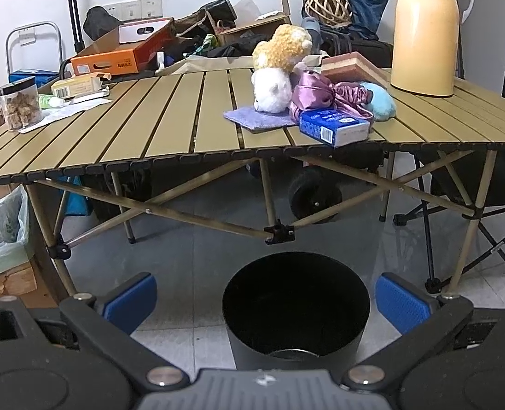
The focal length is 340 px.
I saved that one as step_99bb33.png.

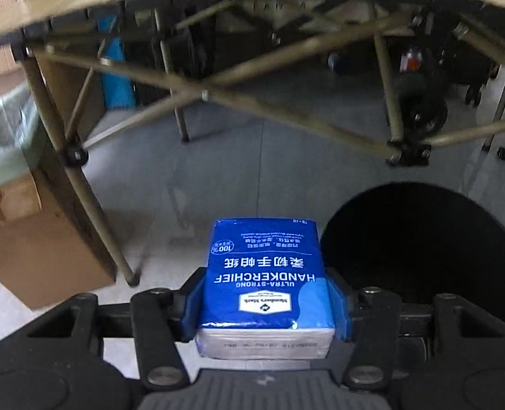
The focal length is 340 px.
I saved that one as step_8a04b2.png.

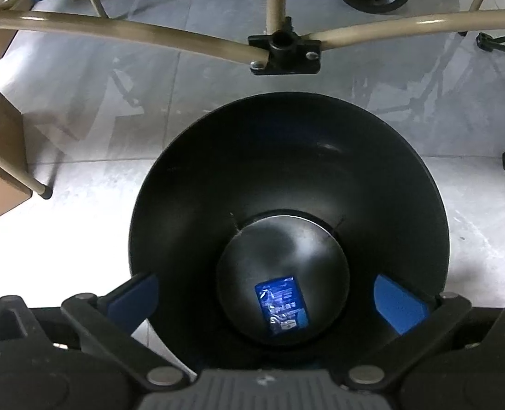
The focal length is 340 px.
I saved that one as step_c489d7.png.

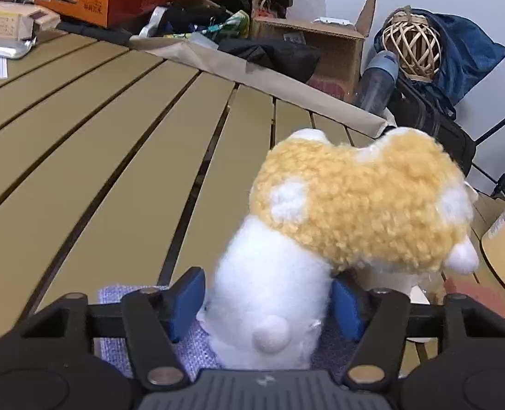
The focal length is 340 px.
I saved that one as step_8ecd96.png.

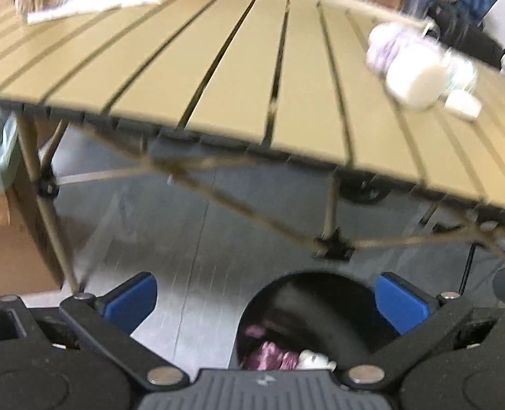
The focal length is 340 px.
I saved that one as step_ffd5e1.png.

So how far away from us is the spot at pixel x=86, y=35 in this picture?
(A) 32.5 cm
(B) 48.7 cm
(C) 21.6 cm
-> (A) 32.5 cm
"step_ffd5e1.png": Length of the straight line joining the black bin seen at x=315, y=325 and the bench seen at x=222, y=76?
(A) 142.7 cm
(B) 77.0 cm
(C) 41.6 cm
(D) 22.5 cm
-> (C) 41.6 cm
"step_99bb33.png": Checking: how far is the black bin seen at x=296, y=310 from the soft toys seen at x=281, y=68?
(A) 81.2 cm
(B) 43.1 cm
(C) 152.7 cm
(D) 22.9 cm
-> (B) 43.1 cm
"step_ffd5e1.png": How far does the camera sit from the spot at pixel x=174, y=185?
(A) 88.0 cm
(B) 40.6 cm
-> (A) 88.0 cm
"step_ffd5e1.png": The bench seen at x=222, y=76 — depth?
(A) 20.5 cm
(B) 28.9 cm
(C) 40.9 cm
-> (B) 28.9 cm
